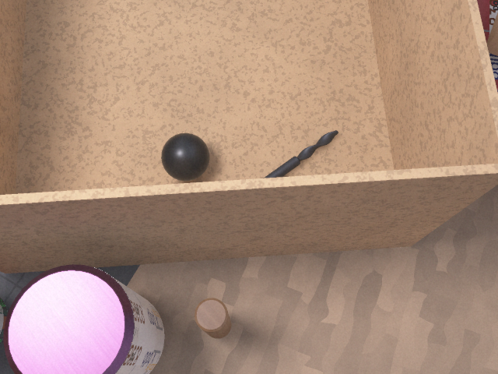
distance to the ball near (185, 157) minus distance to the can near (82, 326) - 0.118m.
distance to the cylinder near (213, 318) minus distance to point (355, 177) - 0.062m.
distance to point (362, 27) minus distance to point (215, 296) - 0.065m.
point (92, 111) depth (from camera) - 0.447m.
